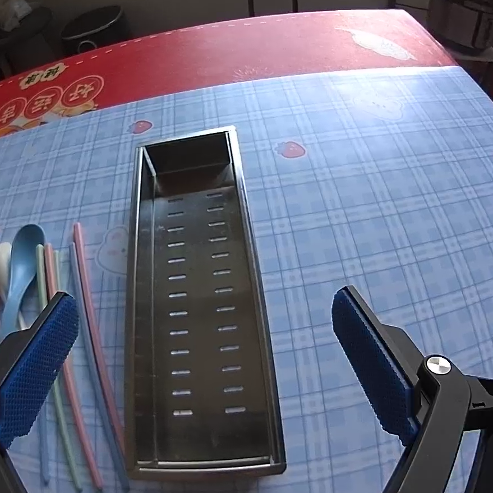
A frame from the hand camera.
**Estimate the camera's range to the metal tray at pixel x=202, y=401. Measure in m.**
0.218 metres

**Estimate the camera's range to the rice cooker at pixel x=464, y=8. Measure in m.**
0.750 metres

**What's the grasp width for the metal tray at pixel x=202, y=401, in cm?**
9.3 centimetres

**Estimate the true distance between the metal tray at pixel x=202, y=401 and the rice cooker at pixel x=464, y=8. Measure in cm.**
128.2 centimetres

